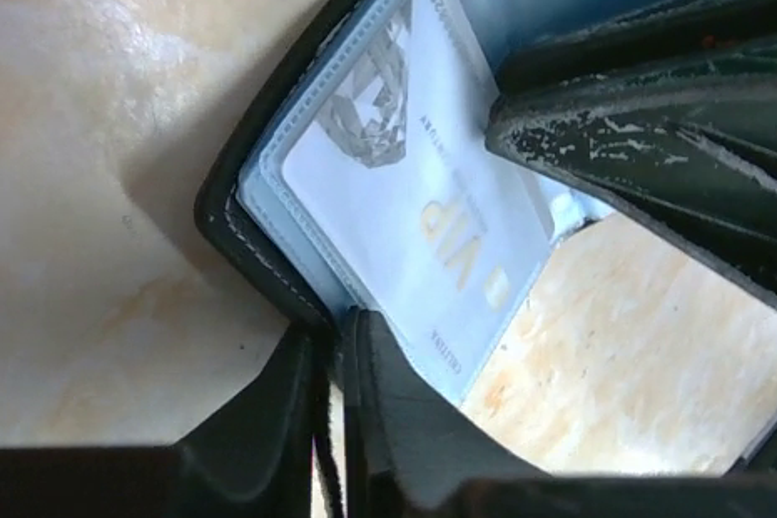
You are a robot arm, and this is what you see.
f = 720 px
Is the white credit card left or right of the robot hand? Right
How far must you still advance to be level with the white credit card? 0.020 m
